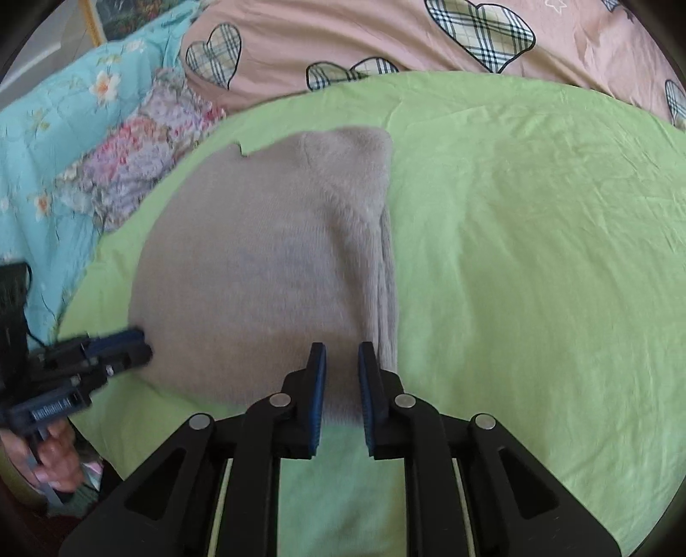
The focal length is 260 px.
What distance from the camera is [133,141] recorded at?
406 mm

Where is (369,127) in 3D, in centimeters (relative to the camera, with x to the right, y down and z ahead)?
(2.9, -16.1, 23.9)

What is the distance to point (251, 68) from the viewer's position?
1.402 ft

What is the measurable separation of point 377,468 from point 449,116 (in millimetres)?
396

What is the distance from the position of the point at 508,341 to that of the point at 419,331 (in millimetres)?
53

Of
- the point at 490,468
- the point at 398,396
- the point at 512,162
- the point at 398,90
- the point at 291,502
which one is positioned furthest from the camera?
the point at 398,90

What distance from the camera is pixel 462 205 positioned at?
0.682 feet

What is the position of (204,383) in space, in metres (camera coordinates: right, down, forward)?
(-0.080, 0.058, 0.134)

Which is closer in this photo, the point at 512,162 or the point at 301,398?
the point at 301,398

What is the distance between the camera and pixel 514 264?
0.506 feet

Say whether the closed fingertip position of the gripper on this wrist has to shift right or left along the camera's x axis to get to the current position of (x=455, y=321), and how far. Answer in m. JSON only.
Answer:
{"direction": "right", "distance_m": 0.067}

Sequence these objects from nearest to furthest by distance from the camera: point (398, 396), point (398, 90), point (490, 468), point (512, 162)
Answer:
point (490, 468) → point (398, 396) → point (512, 162) → point (398, 90)

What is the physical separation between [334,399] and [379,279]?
0.07m

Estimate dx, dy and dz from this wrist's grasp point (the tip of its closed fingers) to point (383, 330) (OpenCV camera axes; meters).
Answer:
(0.020, -0.013, 0.000)

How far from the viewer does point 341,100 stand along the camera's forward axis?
0.40 m

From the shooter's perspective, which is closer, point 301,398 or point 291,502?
point 301,398

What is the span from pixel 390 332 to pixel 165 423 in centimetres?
17.2

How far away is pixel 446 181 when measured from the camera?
229 millimetres

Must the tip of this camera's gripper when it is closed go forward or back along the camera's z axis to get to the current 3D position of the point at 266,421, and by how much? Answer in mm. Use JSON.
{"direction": "back", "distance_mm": 62}

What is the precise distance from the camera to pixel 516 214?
181 mm

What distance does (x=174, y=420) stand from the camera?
0.14 m

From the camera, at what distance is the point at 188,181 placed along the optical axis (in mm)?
226

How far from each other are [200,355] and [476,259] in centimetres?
19.3

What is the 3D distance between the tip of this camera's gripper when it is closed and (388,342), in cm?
2.4

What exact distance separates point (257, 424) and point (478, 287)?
150mm

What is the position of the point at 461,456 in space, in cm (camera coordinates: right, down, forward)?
(3.7, 5.3, 6.3)

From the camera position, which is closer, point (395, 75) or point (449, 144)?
point (449, 144)
